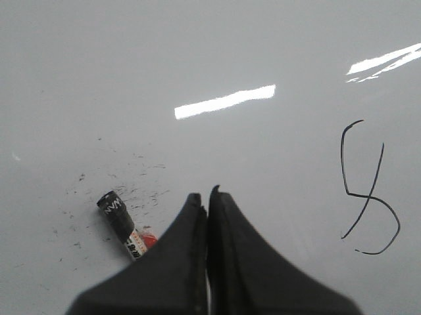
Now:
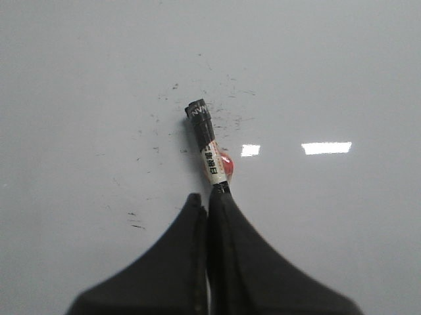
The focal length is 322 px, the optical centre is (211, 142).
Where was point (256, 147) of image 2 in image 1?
hidden
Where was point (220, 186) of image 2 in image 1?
hidden
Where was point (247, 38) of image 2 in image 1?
[145, 112]
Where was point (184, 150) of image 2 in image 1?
[107, 238]
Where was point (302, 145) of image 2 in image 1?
hidden
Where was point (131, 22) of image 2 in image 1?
[14, 118]
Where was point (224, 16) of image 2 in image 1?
[116, 93]
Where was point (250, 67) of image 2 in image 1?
[155, 141]
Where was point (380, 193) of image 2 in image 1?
[290, 230]
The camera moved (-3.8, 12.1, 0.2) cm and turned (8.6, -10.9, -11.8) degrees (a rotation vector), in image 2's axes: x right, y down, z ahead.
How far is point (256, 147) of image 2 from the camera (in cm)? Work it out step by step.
In image 1: hidden, so can't triangulate
Estimated depth ~ 32.3 cm
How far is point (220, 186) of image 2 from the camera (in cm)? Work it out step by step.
In image 1: hidden, so can't triangulate
Estimated depth ~ 29.4 cm
